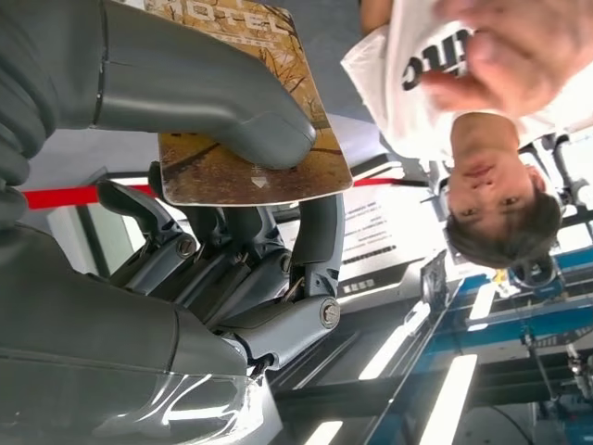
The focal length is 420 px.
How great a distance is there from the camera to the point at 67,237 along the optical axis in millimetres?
3964

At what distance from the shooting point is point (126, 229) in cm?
344.3

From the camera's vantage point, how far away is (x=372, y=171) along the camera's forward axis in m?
7.810

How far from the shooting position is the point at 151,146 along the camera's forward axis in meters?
3.308

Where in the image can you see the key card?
(208, 178)
